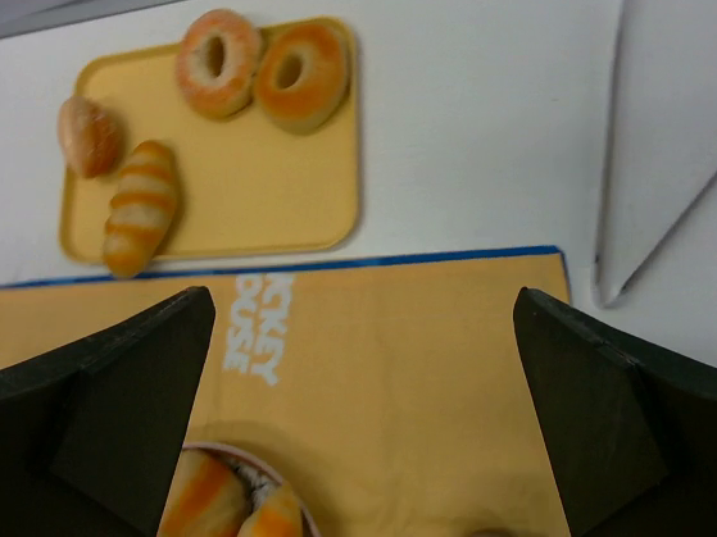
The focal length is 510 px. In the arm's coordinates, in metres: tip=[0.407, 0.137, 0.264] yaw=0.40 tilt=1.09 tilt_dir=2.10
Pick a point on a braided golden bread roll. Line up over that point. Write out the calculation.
Braided golden bread roll: pixel (277, 518)
Where the gripper would land: (446, 324)
Gap right in the picture: about -0.113 m
Gap up in the picture: about -0.130 m
Picture right, in the arm's axes = (cos(yaw), sin(yaw)) = (cos(0.40), sin(0.40)) = (0.921, 0.389)
Picture up, in the arm's axes = (-sin(yaw), cos(yaw)) = (-0.389, 0.921)
Move = gap right * picture right + gap up * picture up = -0.113 * (0.921, 0.389) + (-0.130) * (-0.389, 0.921) = (-0.054, -0.164) m
Target = tip + move = (0.407, 0.137) + (-0.054, -0.164) = (0.353, -0.027) m
Distance to move = sqrt((-0.054)^2 + (-0.164)^2) = 0.173 m
Lined up before the move (within 0.02 m)? 0.173 >= 0.02, so no
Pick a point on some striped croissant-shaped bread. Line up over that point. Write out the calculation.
Striped croissant-shaped bread: pixel (143, 204)
Where the gripper would land: (446, 324)
Gap right in the picture: about -0.254 m
Gap up in the picture: about 0.104 m
Picture right, in the arm's axes = (cos(yaw), sin(yaw)) = (cos(0.40), sin(0.40)) = (0.921, 0.389)
Picture up, in the arm's axes = (-sin(yaw), cos(yaw)) = (-0.389, 0.921)
Move = gap right * picture right + gap up * picture up = -0.254 * (0.921, 0.389) + 0.104 * (-0.389, 0.921) = (-0.274, -0.003) m
Target = tip + move = (0.407, 0.137) + (-0.274, -0.003) = (0.133, 0.134) m
Distance to move = sqrt((-0.274)^2 + (-0.003)^2) = 0.274 m
Lined up before the move (within 0.02 m)? 0.274 >= 0.02, so no
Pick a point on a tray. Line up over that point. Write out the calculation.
Tray: pixel (266, 190)
Where the gripper would land: (446, 324)
Gap right in the picture: about -0.156 m
Gap up in the picture: about 0.120 m
Picture right, in the arm's axes = (cos(yaw), sin(yaw)) = (cos(0.40), sin(0.40)) = (0.921, 0.389)
Picture up, in the arm's axes = (-sin(yaw), cos(yaw)) = (-0.389, 0.921)
Move = gap right * picture right + gap up * picture up = -0.156 * (0.921, 0.389) + 0.120 * (-0.389, 0.921) = (-0.190, 0.050) m
Target = tip + move = (0.407, 0.137) + (-0.190, 0.050) = (0.217, 0.187) m
Distance to move = sqrt((-0.190)^2 + 0.050^2) = 0.196 m
Lined up before the move (within 0.02 m)? 0.196 >= 0.02, so no
